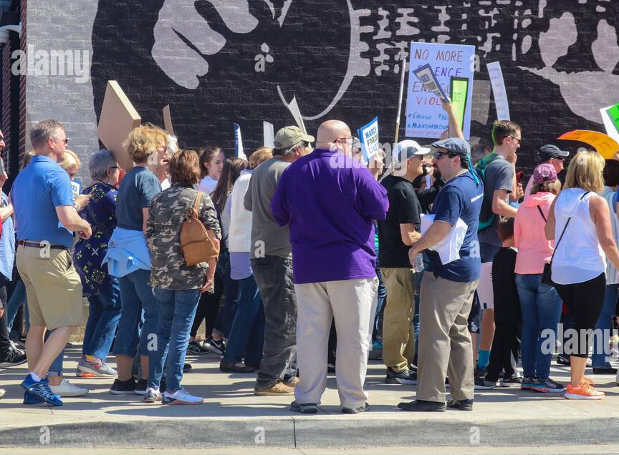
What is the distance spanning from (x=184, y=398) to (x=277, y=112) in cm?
692

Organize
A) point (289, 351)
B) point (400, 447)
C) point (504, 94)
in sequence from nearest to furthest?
point (400, 447) < point (289, 351) < point (504, 94)

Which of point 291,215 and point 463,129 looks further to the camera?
point 463,129

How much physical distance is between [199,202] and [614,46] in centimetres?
896

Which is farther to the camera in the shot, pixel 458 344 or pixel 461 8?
pixel 461 8

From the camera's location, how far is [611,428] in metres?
7.37

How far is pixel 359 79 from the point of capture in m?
14.3

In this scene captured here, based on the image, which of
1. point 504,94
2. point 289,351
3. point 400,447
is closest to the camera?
point 400,447

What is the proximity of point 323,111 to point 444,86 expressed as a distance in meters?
1.74

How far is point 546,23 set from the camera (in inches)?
577

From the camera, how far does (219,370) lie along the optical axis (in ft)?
32.2

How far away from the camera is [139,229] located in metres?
8.32

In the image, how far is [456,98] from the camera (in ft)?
46.9

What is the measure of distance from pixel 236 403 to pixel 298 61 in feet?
23.7

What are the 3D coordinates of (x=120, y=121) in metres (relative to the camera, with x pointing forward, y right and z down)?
(10.57, -1.89, -1.06)

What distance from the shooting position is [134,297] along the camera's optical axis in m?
8.59

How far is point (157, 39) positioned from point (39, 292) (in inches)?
265

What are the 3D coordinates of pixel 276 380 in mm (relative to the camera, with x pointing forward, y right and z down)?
(8436, -263, 1217)

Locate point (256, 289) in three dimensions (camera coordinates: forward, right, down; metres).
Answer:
(9.34, -0.47, 0.55)

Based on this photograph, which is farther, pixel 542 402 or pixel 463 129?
pixel 463 129

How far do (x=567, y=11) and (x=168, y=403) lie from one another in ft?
30.7

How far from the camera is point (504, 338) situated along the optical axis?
8.96m

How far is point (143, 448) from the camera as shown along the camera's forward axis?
23.0 ft
